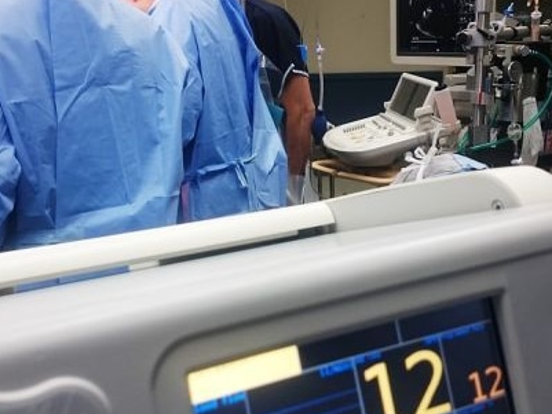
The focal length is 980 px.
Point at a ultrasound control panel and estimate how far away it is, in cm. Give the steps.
Pixel: (388, 127)
Endpoints: (339, 157), (435, 87)
Apparent span = √((435 − 339)² + (157 − 87)²) = 119 px
Physical span ≈ 40.8 cm
Depth = focal length × physical span ÷ apparent span = 980 × 40.8 ÷ 119 = 336.0 cm
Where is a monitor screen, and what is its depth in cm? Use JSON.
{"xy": [432, 13], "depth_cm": 342.9}
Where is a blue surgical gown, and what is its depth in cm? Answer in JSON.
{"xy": [50, 118], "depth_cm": 208.7}
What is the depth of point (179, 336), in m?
1.24
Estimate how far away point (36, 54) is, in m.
2.08
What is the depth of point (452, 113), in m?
3.00
